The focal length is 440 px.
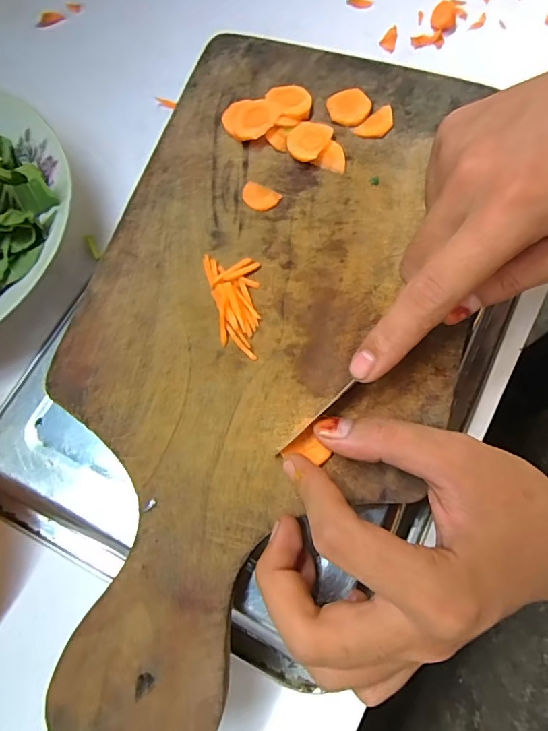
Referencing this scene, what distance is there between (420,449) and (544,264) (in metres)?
0.092

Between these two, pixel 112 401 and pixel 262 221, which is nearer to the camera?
pixel 112 401

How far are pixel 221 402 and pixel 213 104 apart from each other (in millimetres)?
185

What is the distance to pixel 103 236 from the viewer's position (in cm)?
31.7

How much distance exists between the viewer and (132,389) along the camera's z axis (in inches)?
8.67

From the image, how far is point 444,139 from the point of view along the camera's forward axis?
0.611 feet

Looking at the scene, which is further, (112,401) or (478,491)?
(112,401)

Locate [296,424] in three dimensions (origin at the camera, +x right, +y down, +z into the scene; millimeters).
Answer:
(11, 28, 209)

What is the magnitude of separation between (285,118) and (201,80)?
65mm

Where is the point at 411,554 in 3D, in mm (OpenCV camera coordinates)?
(49, 67, 153)

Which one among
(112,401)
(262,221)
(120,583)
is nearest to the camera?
(120,583)

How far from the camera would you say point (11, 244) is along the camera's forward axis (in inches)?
10.73

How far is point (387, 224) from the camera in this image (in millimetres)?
238

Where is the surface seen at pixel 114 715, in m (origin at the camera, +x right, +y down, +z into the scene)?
(-0.063, 0.141, 0.181)

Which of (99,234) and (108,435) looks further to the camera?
(99,234)

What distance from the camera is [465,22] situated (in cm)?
35.8

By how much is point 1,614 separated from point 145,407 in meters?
0.149

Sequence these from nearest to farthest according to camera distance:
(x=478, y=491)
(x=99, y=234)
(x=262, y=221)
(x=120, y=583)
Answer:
(x=478, y=491), (x=120, y=583), (x=262, y=221), (x=99, y=234)

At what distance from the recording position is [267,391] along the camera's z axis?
0.215 metres

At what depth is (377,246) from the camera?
0.234m

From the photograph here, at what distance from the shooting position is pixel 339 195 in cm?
24.6

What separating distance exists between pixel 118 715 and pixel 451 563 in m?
0.146

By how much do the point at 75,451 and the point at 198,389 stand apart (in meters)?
0.072
